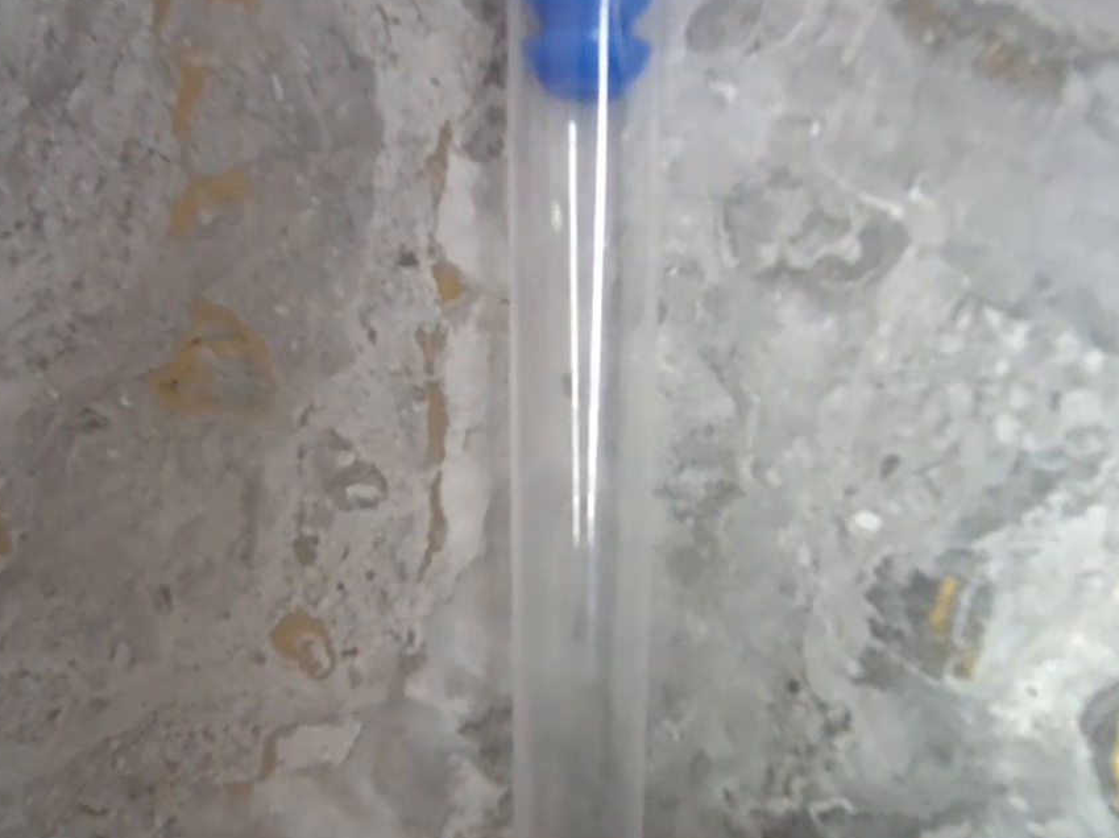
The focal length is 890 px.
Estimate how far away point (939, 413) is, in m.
0.091
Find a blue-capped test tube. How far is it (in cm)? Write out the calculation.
Pixel: (571, 621)
Endpoints: (511, 497), (652, 500)
Span in pixels = sqrt((652 - 511)**2 + (500 - 497)**2) = 141 px
True span ~ 1.6 cm
Distance = focal length * true span / span in pixels = 890 * 1.6 / 141 = 10.1 cm
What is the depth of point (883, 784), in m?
0.098
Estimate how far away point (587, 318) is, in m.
0.096
